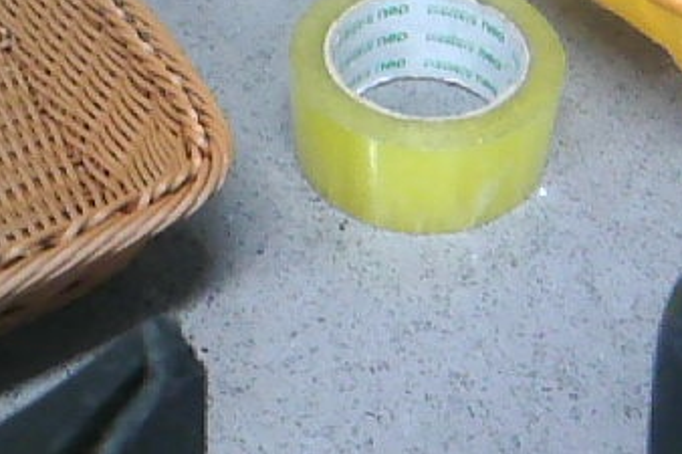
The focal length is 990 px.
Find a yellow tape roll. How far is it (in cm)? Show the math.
Location: (412, 174)
Edge pixels: (293, 102), (557, 102)
Apparent size = 557 - 293 = 264 px
Actual size ≈ 10.1 cm
Distance from the camera = focal length * actual size / apparent size = 990 * 10.1 / 264 = 37.9 cm
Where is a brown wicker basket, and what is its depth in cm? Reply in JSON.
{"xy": [9, 124], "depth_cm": 39.8}
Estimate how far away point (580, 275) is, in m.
0.383
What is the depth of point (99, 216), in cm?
30.1
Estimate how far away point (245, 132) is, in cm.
42.6
